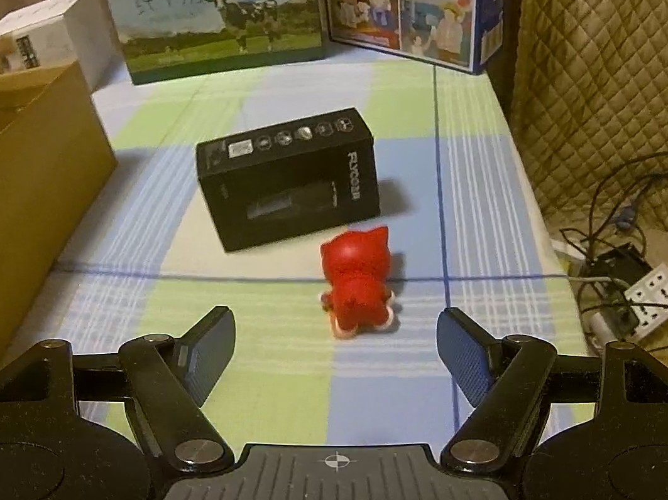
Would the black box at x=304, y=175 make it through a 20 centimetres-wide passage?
yes
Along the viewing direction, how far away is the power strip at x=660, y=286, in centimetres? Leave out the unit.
55.4
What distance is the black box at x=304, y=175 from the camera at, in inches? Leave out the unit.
13.1
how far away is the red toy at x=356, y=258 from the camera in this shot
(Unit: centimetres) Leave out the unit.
30.1
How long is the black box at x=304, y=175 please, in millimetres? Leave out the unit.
124
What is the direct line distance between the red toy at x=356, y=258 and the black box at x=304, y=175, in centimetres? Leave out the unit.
7.3
